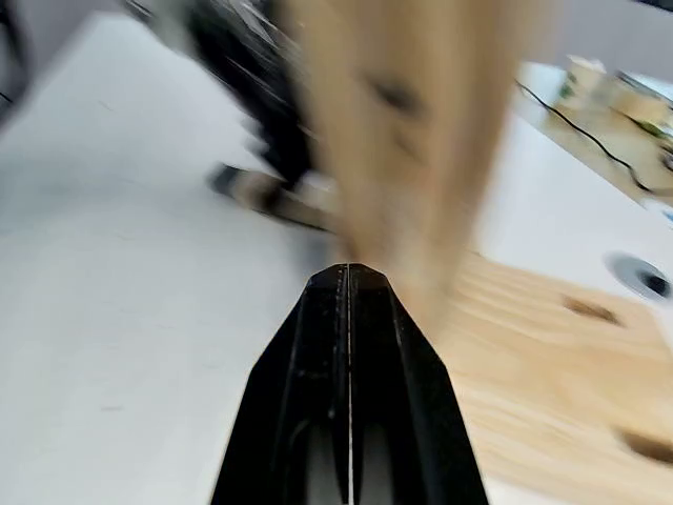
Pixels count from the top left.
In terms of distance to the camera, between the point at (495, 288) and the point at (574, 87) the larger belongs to the point at (574, 87).
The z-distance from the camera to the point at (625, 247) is 32.6cm.
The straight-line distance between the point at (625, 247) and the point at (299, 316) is 39.3cm.
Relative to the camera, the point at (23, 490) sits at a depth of 13.7cm.
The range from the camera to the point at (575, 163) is 45.1cm.
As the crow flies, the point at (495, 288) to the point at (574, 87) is 73.2cm.
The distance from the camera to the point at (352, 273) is 8.6cm.
